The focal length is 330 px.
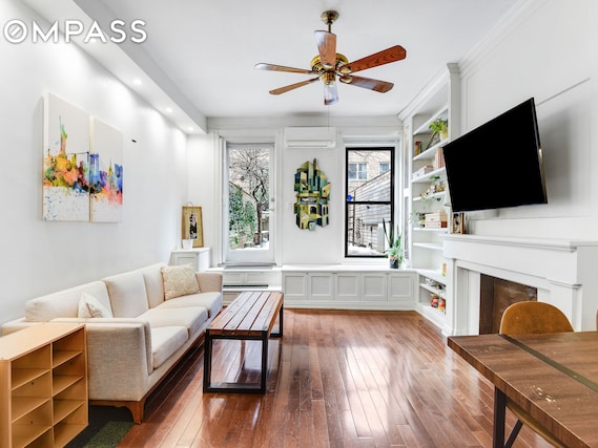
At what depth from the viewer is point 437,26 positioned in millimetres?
2870

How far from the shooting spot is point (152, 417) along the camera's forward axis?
2111 mm

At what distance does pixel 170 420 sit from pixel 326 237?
3.67 m

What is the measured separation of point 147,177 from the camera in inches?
155

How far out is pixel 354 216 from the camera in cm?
560

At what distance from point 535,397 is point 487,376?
190mm

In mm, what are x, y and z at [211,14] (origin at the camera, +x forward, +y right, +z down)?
(2656, -709, -1706)

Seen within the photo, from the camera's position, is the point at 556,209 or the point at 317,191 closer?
the point at 556,209

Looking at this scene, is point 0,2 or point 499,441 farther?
point 0,2

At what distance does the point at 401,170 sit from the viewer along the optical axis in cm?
533

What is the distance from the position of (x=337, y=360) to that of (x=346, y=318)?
142 centimetres

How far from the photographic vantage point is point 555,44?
7.60ft

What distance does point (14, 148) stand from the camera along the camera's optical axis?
2.05m

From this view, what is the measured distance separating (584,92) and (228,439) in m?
3.03

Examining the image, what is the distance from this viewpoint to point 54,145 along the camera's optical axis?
2.37m

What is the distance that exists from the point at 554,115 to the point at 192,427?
319 cm

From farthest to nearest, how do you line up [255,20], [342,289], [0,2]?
[342,289]
[255,20]
[0,2]

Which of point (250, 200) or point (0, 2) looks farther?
point (250, 200)

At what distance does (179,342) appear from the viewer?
8.51ft

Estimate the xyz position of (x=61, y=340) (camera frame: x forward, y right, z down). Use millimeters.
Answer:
(1930, -1412, 693)

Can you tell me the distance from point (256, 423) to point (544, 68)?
125 inches

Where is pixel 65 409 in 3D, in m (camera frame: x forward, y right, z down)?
(1.82, -1.31, 1.04)

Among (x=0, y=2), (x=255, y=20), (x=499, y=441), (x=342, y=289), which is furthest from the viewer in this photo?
(x=342, y=289)
